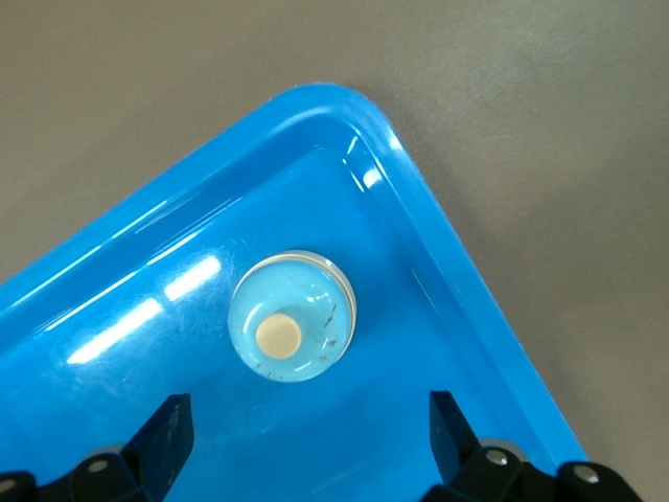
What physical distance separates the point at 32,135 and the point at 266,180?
0.13 m

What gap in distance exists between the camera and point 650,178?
0.20m

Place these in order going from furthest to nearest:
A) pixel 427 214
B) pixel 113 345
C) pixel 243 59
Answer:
1. pixel 113 345
2. pixel 243 59
3. pixel 427 214

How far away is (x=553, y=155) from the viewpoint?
19.8 cm

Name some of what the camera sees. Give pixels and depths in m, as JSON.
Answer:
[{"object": "bell", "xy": [293, 317], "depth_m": 0.177}]

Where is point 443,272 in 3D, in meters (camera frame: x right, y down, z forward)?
(0.047, 0.009, 0.179)

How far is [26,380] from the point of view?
0.23 metres

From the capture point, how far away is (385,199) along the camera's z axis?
0.19 m

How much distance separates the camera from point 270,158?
0.633ft

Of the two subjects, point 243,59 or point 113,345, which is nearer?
point 243,59

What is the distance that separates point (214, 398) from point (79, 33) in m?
0.21

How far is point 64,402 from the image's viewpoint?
23.4 centimetres

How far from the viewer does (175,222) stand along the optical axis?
20.1cm

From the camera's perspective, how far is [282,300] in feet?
0.59

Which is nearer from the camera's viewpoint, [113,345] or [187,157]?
[187,157]

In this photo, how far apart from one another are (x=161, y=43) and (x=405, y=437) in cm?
24.5

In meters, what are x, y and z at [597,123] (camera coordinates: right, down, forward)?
(0.127, -0.063, 0.195)

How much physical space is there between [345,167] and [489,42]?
0.302 ft
